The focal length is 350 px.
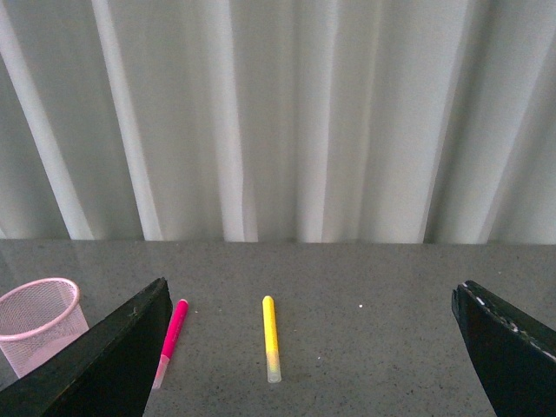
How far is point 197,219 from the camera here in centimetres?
68.1

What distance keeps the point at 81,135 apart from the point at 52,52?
0.424 feet

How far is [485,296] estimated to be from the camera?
8.8 cm

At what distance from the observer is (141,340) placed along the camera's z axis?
0.272 ft

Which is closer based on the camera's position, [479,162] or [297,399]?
[297,399]

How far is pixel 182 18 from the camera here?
49.4cm

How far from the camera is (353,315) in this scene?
18.92 inches

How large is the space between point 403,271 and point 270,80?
37.5 centimetres

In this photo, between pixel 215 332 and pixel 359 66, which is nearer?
pixel 215 332

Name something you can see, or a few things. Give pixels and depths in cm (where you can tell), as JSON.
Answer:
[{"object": "pink pen", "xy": [171, 340]}, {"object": "yellow marker", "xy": [271, 338], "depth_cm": 43.5}]

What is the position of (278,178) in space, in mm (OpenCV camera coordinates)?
(0, -61, 623)

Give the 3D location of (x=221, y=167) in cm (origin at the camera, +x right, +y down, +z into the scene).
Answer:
(-9.6, -7.8, 59.1)

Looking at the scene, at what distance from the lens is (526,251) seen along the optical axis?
0.614m

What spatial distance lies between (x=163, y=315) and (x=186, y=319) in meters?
0.413

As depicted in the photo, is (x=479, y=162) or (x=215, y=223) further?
(x=215, y=223)

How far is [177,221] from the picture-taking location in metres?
0.656

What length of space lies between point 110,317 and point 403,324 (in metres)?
0.456

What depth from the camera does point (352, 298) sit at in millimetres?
512
